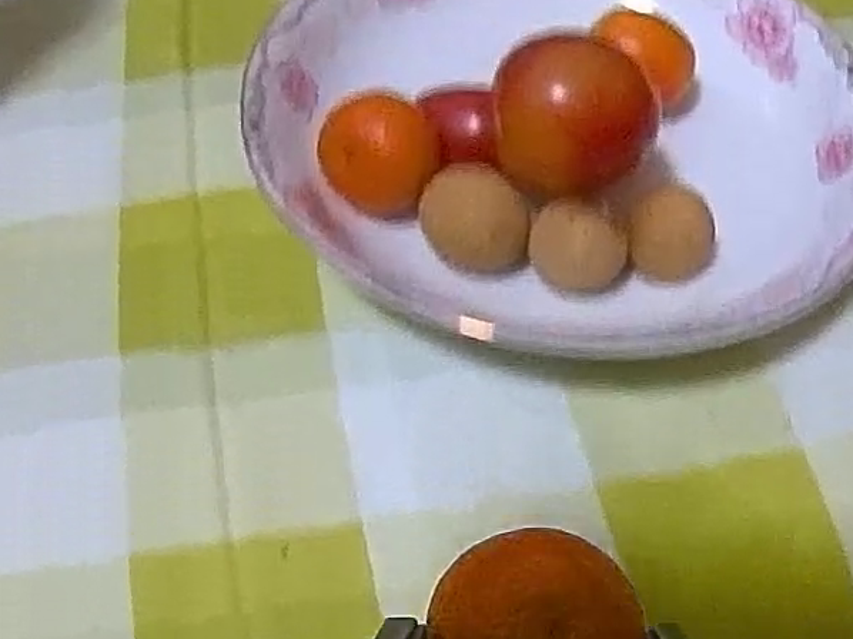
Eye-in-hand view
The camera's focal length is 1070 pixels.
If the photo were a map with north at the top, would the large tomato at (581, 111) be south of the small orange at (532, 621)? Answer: no
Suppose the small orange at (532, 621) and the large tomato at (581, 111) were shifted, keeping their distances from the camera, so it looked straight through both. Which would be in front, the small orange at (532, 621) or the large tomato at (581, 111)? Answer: the small orange
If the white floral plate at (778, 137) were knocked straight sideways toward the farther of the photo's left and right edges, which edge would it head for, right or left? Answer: left
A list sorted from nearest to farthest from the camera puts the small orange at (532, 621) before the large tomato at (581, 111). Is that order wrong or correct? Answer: correct
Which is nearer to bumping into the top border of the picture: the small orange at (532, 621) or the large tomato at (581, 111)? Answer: the large tomato
